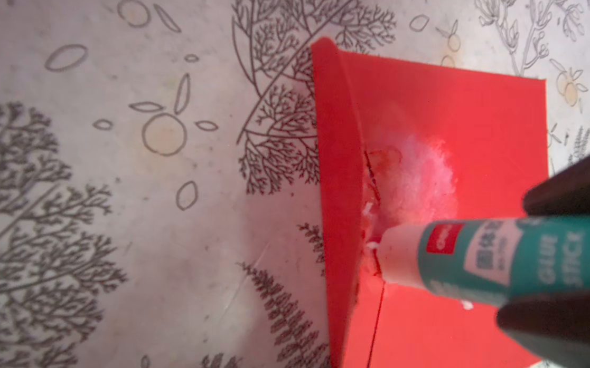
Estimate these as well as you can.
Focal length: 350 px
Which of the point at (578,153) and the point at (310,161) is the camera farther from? It would be the point at (578,153).
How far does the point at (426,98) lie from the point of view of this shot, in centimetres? The depth is 11 centimeters.
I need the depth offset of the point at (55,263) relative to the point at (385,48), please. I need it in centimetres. My estimate is -3 centimeters.
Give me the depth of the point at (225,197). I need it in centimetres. Looks like 9 centimeters.
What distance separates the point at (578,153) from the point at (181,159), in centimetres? I get 17 centimeters.
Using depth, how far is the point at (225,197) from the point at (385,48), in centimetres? About 6 centimeters, straight-line.
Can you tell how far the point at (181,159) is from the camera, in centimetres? I'd say 9 centimeters.
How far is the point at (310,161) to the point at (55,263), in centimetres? Straight line: 6 centimeters.
